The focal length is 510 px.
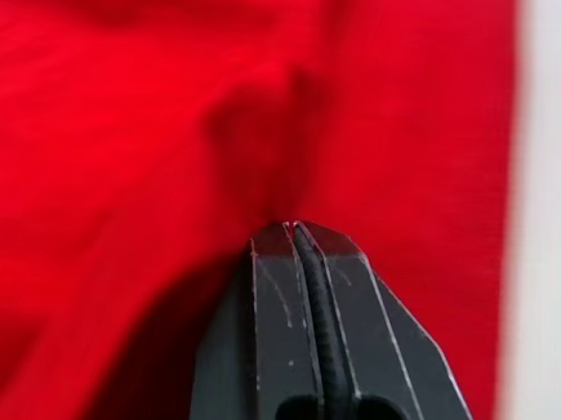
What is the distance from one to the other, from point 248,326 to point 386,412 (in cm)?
1.8

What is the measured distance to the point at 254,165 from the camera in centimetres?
9.3

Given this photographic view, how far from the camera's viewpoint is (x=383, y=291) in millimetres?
71

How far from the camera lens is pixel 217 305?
0.230 feet

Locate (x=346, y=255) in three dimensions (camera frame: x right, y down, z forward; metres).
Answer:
(0.009, 0.007, 0.075)

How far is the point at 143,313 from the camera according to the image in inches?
2.69

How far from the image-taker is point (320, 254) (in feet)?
0.249

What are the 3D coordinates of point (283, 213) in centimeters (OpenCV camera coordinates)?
(0.0, 0.1, 9.2)

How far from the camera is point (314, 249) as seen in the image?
0.253ft

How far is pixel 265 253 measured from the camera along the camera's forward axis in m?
0.073

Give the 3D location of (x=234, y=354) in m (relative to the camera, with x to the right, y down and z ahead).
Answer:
(-0.006, 0.017, 0.061)

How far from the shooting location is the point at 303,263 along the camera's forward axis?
7.6 cm

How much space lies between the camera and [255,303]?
0.065m
